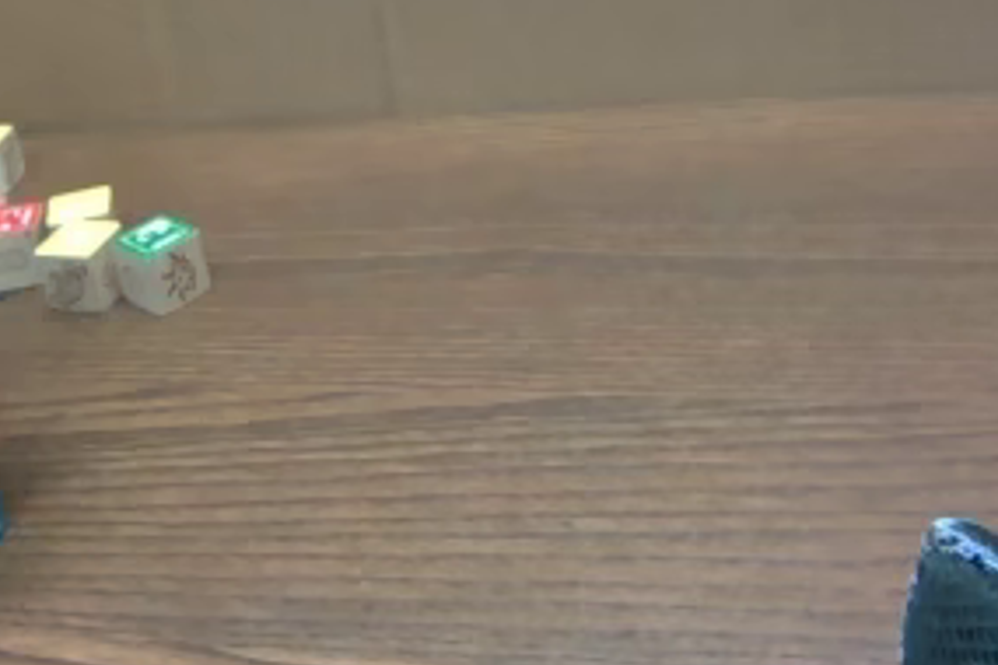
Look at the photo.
- Could you tell me the width of the block located at [162, 250]?
(a) 2.2 cm
(b) 3.8 cm
(c) 6.7 cm
- (b)
- Straight-line distance, the cube located at [75, 253] to the block located at [162, 250]?
(a) 7.3 cm
(b) 4.1 cm
- (b)
